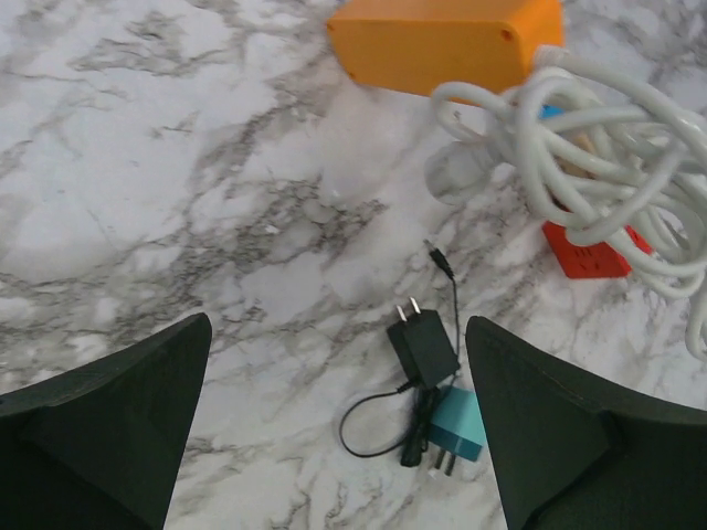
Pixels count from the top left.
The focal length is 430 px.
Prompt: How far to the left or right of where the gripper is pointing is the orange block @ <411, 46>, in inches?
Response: Right: 1.5 inches

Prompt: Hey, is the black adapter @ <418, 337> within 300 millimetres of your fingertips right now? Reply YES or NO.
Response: YES

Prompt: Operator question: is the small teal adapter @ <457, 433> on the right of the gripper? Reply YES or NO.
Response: YES

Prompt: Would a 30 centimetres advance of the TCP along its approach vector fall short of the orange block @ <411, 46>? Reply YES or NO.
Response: NO

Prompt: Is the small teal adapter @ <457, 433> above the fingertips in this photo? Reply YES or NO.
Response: NO

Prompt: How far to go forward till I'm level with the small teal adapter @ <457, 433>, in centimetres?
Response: 2.5 centimetres

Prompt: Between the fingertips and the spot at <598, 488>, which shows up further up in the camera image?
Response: The fingertips

